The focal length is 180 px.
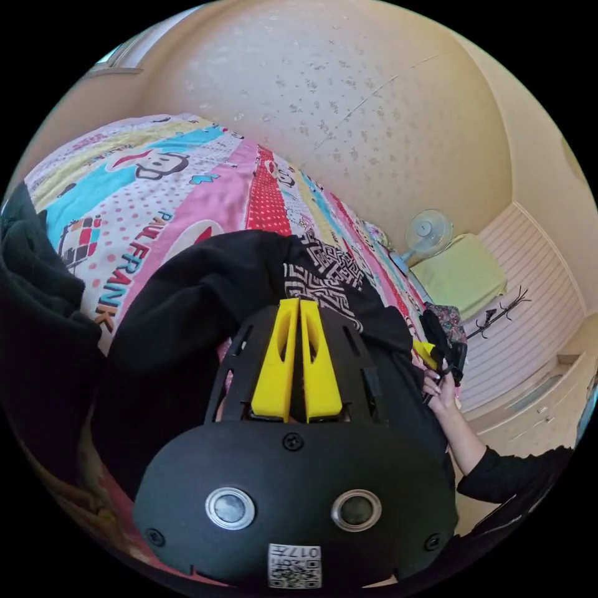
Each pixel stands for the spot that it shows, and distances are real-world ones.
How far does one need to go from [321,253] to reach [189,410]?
1.192ft

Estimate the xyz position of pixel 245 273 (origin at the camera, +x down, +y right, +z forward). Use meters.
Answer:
(-0.032, -0.054, 0.170)

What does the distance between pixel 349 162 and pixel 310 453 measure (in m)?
1.60

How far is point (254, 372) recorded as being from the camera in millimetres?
74

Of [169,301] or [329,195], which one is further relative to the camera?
[329,195]

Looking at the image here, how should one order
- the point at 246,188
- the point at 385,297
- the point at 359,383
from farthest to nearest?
the point at 385,297 > the point at 246,188 > the point at 359,383

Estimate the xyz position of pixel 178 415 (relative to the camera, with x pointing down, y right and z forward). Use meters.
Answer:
(0.085, -0.094, 0.100)

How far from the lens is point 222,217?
0.881 feet

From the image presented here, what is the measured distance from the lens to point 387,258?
50.29 inches

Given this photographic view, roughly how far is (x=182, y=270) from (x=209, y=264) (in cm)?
2.9

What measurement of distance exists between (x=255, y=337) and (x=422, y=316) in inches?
44.85

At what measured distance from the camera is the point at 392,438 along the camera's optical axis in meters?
0.04

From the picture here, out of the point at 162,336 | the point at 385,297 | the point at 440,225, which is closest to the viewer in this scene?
the point at 162,336

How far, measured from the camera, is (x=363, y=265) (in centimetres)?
63.0

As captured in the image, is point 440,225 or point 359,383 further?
point 440,225

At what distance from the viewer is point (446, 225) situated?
42.05 inches

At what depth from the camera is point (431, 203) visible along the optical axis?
1391 mm

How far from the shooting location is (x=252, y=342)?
0.287ft

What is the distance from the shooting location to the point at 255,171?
51.9cm

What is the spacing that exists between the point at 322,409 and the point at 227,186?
1.508 feet

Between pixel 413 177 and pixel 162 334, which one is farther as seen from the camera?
pixel 413 177

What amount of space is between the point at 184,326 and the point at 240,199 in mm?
329

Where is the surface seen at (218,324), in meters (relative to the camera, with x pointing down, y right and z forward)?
(0.018, -0.079, 0.160)
